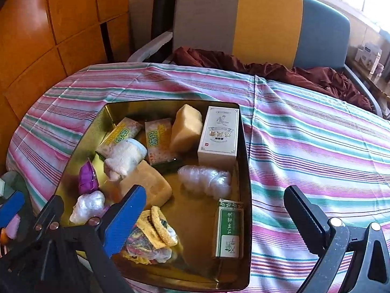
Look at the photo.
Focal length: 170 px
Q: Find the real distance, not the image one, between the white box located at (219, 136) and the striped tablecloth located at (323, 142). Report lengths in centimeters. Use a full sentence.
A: The actual distance between the white box located at (219, 136) and the striped tablecloth located at (323, 142) is close to 24.5cm.
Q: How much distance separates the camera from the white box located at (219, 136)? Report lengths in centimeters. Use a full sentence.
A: The range from the camera to the white box located at (219, 136) is 23.0cm.
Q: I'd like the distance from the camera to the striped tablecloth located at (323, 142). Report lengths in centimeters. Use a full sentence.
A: The striped tablecloth located at (323, 142) sits 30.7cm from the camera.
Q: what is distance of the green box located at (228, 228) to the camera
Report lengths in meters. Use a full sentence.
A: The green box located at (228, 228) appears at a camera distance of 0.161m.
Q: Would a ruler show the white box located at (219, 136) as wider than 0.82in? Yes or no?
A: Yes
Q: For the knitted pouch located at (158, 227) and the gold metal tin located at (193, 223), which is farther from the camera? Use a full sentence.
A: In terms of distance to the camera, between the knitted pouch located at (158, 227) and the gold metal tin located at (193, 223) the larger belongs to the gold metal tin.
